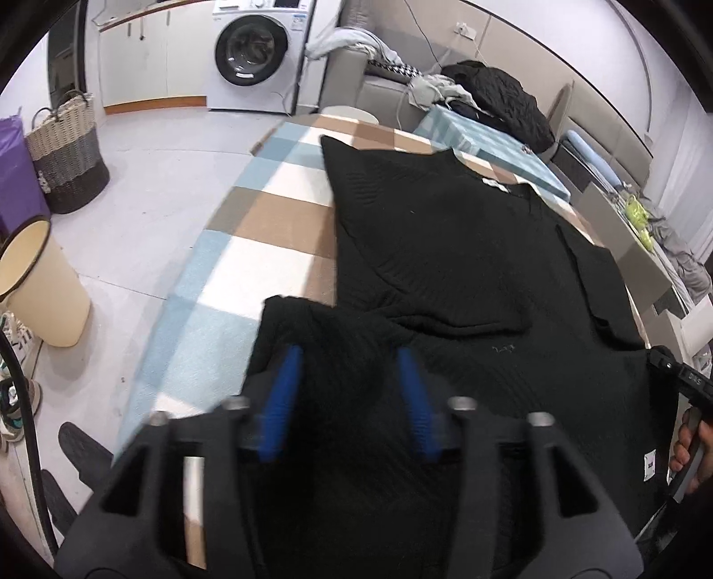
In three-dimensional space, how far apart are the spot at pixel [458, 273] and the spot at pixel [453, 123] (cm)? Answer in JSON. -> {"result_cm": 103.0}
I need to know: is the spot at pixel [310, 73] over 200 centimeters from the camera? Answer in JSON. -> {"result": false}
Report the depth value at the spot at pixel [227, 116]. Give it in cm. Answer in JSON. -> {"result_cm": 146.0}
Verify: the spot at pixel [124, 311] has smaller depth from the camera than the spot at pixel [404, 130]. Answer in JSON. -> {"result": true}
Give the depth of the spot at pixel [402, 209] relative to the camera. Give it in cm. Answer in JSON. -> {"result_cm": 25.8}
I want to know how far the spot at pixel [453, 123] is from the camera. Give it in cm. Answer in JSON. -> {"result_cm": 94.2}
